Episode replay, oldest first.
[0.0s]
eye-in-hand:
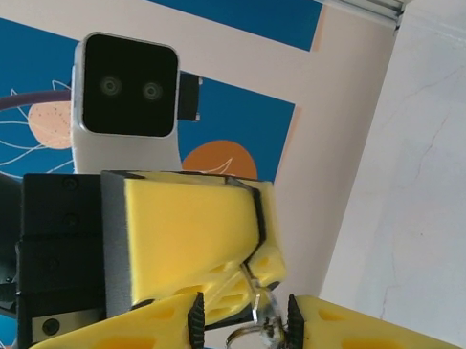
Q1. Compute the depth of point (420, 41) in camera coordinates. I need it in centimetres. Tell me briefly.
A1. Roughly 59.7 centimeters.

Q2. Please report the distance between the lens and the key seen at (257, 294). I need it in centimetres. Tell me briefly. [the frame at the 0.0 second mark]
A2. 10.9 centimeters.

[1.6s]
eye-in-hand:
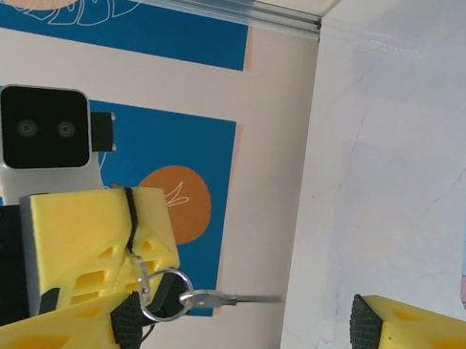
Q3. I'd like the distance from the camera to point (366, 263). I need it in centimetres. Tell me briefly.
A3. It's roughly 48.0 centimeters from the lens.

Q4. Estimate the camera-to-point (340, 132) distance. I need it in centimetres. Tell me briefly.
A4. Roughly 60.3 centimeters.

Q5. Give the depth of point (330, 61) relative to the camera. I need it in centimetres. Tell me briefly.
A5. Roughly 67.3 centimeters from the viewpoint.

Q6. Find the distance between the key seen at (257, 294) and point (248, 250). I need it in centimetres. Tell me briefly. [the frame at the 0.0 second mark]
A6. Best guess: 2.4 centimeters.

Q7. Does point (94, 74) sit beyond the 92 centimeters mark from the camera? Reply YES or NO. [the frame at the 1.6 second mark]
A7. NO.

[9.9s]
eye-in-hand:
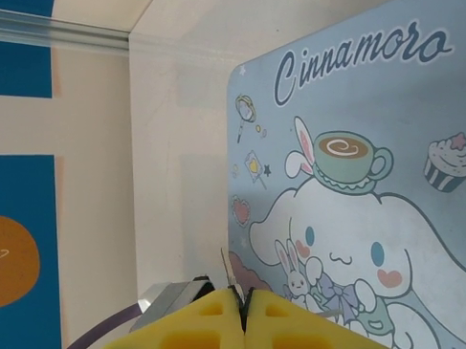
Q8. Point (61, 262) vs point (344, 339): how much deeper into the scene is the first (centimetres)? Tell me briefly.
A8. Roughly 64.6 centimeters.

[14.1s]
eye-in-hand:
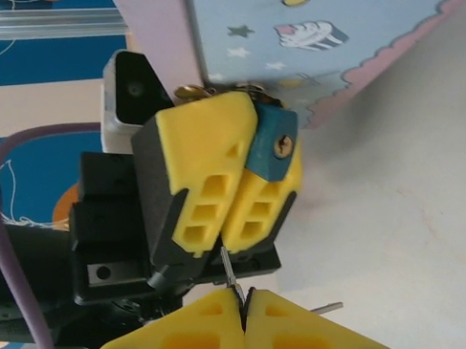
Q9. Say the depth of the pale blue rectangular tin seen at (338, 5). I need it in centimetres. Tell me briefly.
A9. It's 8.2 centimeters away.

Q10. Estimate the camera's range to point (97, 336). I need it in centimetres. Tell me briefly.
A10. Maybe 24.7 centimeters.

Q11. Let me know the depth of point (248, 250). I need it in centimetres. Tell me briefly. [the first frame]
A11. It's about 9.2 centimeters away.

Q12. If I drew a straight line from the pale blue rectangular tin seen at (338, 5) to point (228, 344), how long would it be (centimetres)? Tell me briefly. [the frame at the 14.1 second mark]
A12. It's about 7.3 centimeters.

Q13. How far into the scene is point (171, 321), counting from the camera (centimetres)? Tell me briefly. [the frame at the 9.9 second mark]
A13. Close to 7.5 centimeters.

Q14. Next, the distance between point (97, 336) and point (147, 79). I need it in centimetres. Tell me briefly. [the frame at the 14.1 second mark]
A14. The distance is about 17.0 centimeters.

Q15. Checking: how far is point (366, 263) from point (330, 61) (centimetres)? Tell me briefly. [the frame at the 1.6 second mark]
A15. The distance is about 37.3 centimeters.

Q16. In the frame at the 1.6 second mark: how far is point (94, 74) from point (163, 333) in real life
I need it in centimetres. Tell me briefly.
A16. Around 54.2 centimeters, point to point.

